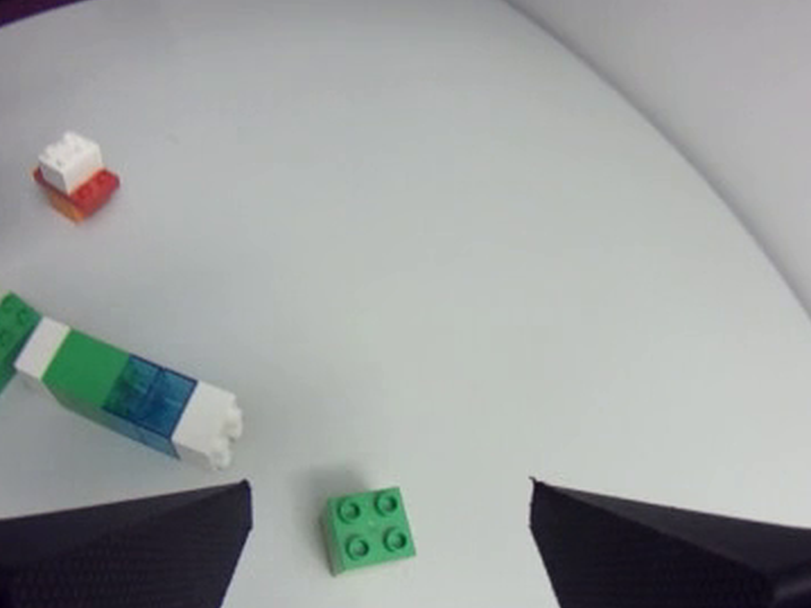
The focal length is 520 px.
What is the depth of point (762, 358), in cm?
38.3
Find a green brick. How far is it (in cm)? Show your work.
Position in the image: (364, 516)
Opposite edges: (326, 537), (405, 519)
Apparent size = √((405 - 326)² + (537 - 519)²) = 81 px
True size ≈ 3.4 cm
Depth = focal length × true size / apparent size = 520 × 3.4 / 81 = 21.8 cm
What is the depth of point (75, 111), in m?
0.338
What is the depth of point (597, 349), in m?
0.333
